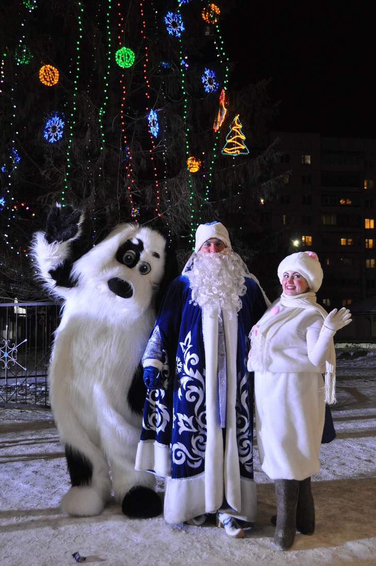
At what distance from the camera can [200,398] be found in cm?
291

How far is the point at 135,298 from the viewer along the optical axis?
3.21 meters

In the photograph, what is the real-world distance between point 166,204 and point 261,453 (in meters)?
5.46

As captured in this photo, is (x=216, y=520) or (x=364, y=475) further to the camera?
(x=364, y=475)

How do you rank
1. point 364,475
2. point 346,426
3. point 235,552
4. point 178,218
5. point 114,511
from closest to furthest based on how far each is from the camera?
1. point 235,552
2. point 114,511
3. point 364,475
4. point 346,426
5. point 178,218

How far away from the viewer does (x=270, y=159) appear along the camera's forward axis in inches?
343

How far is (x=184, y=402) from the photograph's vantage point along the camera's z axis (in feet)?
9.54

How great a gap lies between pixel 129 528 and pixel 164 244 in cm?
189

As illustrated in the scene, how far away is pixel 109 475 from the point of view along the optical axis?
3.58m

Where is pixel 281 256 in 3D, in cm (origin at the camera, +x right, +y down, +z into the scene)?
(222, -62, 1115)

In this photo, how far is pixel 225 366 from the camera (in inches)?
115

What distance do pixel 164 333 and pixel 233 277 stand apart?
58cm

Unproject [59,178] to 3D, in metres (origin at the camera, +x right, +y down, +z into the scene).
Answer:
(-2.08, -1.68, 7.57)

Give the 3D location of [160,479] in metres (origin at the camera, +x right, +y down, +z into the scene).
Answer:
(-0.22, 1.62, 3.86)

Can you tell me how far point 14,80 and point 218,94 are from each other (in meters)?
3.49

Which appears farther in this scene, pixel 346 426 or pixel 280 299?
pixel 346 426

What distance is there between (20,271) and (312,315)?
6.21 m

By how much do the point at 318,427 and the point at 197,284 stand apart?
1.12m

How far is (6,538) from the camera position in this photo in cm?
276

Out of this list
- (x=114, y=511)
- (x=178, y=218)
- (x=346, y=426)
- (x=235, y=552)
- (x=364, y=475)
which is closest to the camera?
(x=235, y=552)

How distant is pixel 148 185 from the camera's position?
7973 millimetres

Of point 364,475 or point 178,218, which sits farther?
point 178,218

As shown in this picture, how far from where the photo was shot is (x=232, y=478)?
277 centimetres
